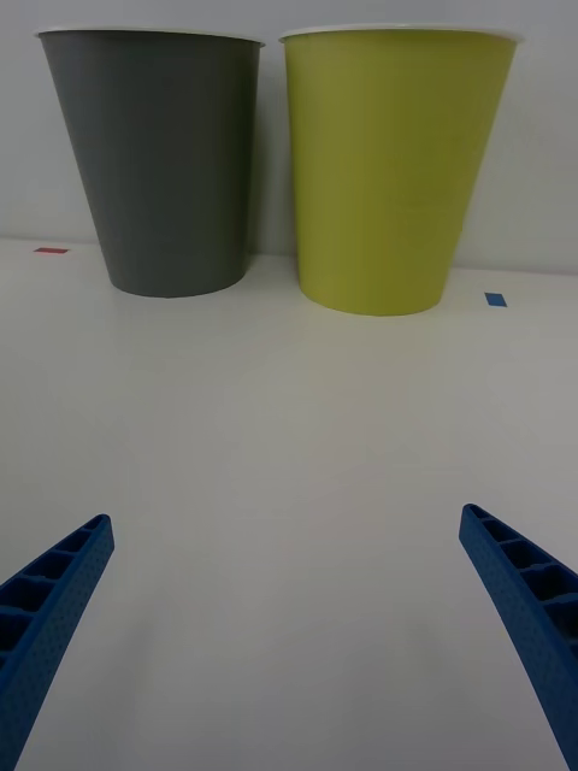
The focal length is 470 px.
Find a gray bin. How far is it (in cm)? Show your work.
Position in the image: (163, 158)
Edge pixels: (133, 293), (150, 31)
Span in the image = √((150 - 133)² + (293 - 31)²) = 263 px
Physical span ≈ 23.3 cm
Depth = focal length × physical span / span in the image = 470 × 23.3 / 263 = 41.6 cm
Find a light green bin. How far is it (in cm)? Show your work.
Position in the image: (385, 170)
Edge pixels: (399, 29), (399, 315)
Span in the image = 315 - 29 = 286 px
Physical span ≈ 23.2 cm
Depth = focal length × physical span / span in the image = 470 × 23.2 / 286 = 38.1 cm
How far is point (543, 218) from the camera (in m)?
0.561
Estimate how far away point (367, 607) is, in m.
0.208
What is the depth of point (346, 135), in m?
0.385
